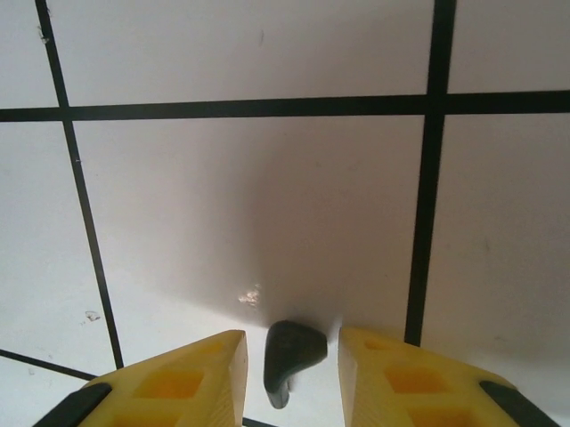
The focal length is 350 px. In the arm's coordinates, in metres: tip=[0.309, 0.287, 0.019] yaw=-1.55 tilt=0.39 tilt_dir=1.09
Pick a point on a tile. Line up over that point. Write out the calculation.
Tile: pixel (127, 52)
Where the gripper would land: (292, 346)
Gap right in the image ≈ -0.044 m
Gap up in the image ≈ 0.075 m
Image right, in the arm's axes = (cos(yaw), sin(yaw)) = (cos(-1.55), sin(-1.55)) = (0.021, -1.000)
Image up, in the arm's axes = (-sin(yaw), cos(yaw)) = (1.000, 0.021)
Move = gap right · image right + gap up · image up = -0.044 · (0.021, -1.000) + 0.075 · (1.000, 0.021) = (0.074, 0.046) m
Goal = tip + move = (0.309, 0.287) + (0.074, 0.046) = (0.383, 0.333) m
Length of the move = √(0.074² + 0.046²) = 0.087 m
Lined up to begin with (within 0.02 m)? 0.087 ≥ 0.02, so no
